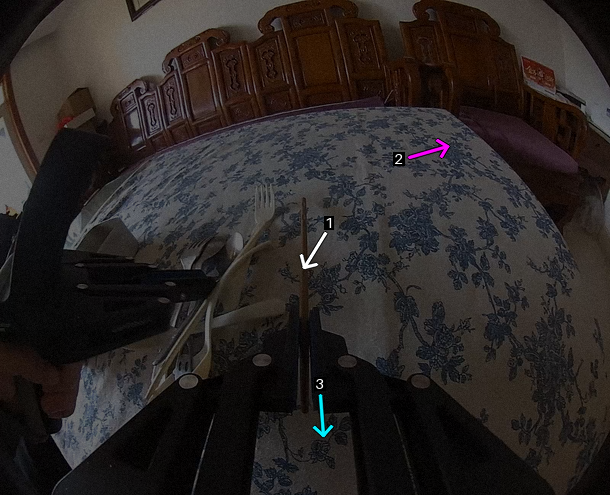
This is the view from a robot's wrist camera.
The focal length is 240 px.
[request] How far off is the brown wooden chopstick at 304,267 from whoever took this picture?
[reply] Roughly 169 mm.
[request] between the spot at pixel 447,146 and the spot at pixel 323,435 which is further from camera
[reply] The spot at pixel 447,146.
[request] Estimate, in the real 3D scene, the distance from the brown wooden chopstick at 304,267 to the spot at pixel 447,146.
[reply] Roughly 320 mm.
